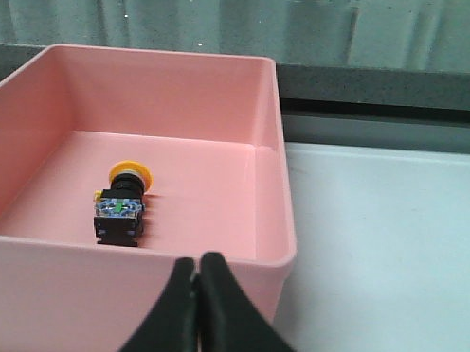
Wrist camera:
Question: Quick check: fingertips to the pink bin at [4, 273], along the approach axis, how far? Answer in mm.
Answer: Estimated 107 millimetres.

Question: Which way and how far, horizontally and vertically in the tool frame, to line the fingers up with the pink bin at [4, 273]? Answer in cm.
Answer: The gripper should go 10.2 centimetres left and 6.7 centimetres down.

